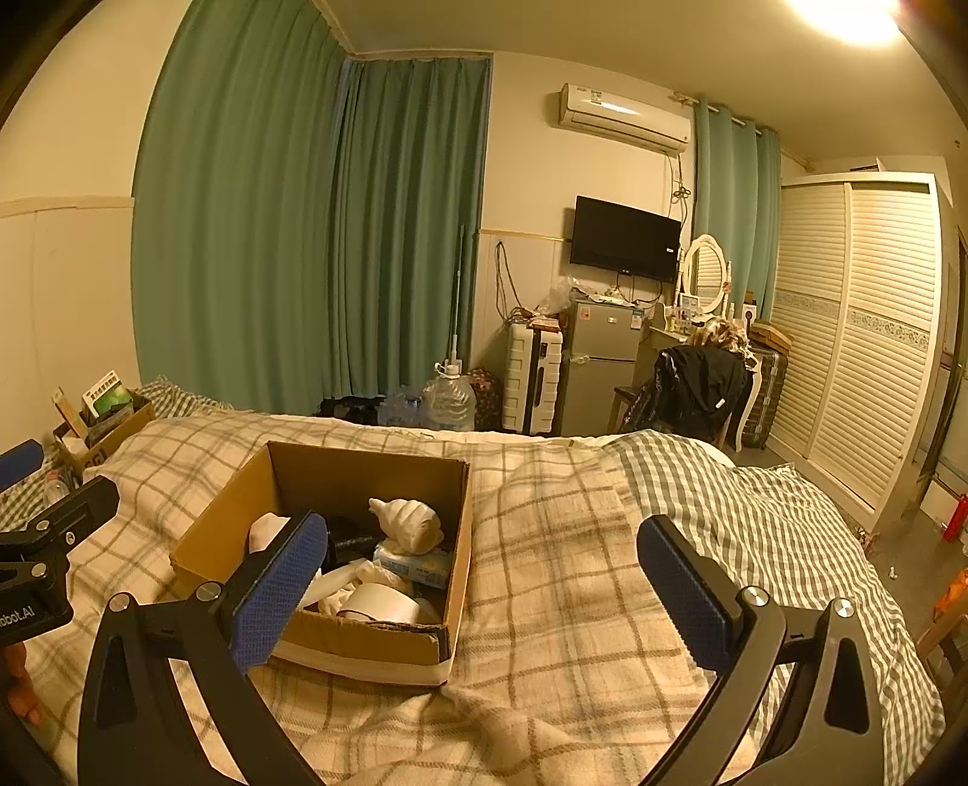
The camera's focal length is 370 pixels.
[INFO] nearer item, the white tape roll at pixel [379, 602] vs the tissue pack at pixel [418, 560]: the white tape roll
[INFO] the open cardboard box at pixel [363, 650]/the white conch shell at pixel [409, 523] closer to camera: the open cardboard box
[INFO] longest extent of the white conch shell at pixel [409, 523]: 2.7 inches
